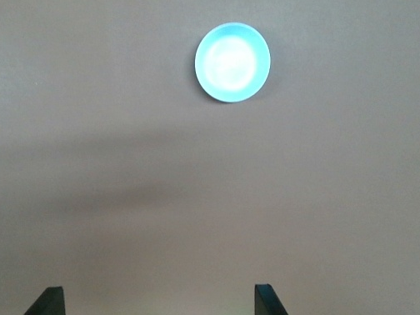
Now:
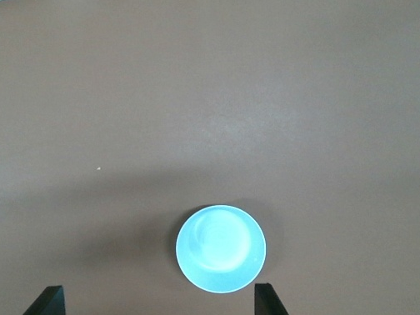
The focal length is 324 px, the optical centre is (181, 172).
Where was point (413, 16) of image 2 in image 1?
out of view
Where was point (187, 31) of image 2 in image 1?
out of view
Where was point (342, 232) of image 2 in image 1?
[337, 62]
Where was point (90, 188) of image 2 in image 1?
[121, 9]
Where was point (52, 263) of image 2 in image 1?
[87, 78]
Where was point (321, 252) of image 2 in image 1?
[316, 80]
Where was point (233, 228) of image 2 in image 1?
[244, 53]
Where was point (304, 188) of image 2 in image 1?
[309, 20]
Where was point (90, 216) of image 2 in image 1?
[120, 35]
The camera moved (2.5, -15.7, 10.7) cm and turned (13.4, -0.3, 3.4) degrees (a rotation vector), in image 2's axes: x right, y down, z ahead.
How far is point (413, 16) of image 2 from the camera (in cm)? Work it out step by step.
Same point in image 1: out of view, so can't triangulate
Depth by eye ≈ 44.9 cm
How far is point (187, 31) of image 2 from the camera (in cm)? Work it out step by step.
Same point in image 1: out of view, so can't triangulate
Depth by eye ≈ 46.1 cm
